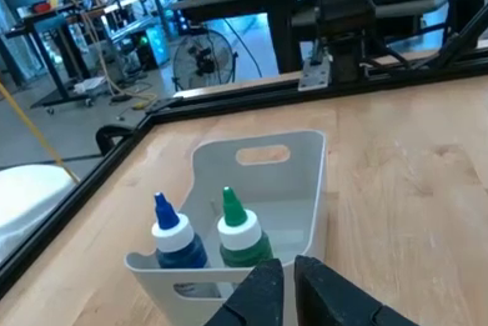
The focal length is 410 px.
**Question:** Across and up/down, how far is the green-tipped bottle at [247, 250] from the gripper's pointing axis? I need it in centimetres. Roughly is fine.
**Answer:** Move 1 cm left and 7 cm down.

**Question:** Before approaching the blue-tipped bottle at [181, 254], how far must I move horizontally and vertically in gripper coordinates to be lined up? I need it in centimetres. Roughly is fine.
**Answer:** It's 6 cm left and 8 cm down.

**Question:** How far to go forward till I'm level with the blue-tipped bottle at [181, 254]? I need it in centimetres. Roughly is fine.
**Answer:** Looks like 15 cm.

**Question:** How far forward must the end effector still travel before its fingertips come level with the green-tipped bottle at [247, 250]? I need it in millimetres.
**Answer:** Roughly 142 mm.

